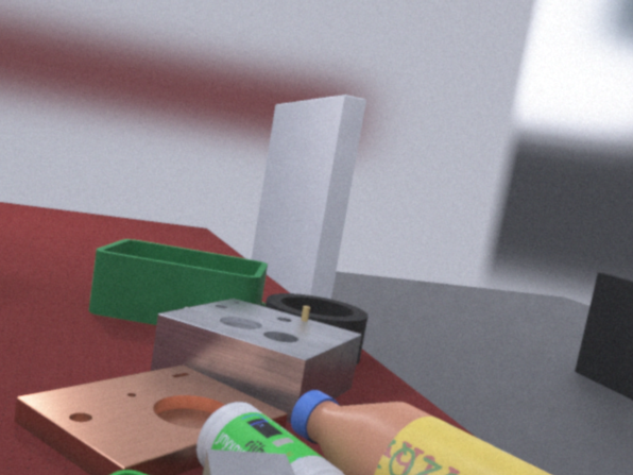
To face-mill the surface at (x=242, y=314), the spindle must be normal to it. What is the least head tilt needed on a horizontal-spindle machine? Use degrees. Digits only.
88

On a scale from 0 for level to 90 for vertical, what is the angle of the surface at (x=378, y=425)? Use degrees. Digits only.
38

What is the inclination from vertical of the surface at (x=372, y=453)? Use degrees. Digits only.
27

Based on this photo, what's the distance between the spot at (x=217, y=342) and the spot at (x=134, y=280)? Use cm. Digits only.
20

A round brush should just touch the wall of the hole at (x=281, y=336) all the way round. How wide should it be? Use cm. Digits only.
3

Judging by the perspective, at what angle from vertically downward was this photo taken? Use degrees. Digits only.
84

